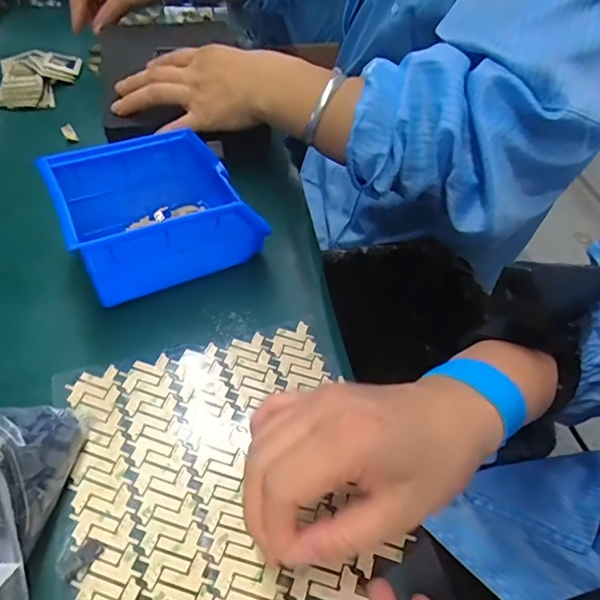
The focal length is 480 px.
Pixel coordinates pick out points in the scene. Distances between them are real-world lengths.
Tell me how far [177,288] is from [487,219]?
0.240m

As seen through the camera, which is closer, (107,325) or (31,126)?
(107,325)

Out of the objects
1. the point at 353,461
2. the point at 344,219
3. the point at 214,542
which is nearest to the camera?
the point at 353,461

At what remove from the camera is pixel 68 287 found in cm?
36.5

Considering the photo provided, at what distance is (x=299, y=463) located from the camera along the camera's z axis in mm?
196

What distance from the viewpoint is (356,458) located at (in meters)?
0.190

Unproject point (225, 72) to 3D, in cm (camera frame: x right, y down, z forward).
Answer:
(-6.5, -20.0, 42.2)

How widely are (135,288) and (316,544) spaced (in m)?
0.224

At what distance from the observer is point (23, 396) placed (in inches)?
11.76

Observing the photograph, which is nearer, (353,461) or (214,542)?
(353,461)

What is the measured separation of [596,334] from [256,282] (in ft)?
0.776

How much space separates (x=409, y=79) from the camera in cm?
35.7

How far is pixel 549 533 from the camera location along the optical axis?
33.3 cm

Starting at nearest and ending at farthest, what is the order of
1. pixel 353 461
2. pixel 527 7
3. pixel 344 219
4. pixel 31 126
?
pixel 353 461, pixel 527 7, pixel 31 126, pixel 344 219

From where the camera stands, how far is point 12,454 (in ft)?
0.792

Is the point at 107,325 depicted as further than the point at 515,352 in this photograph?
Yes

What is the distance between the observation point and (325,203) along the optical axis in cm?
68.8

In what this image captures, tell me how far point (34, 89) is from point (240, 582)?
0.555m

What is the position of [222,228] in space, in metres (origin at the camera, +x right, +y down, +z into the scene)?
(-0.056, -0.051, 0.346)

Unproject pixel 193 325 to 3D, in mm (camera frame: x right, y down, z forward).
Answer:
(-78, 19, 350)

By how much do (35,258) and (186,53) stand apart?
0.774 ft

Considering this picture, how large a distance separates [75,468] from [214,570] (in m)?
0.102

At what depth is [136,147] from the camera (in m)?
0.375
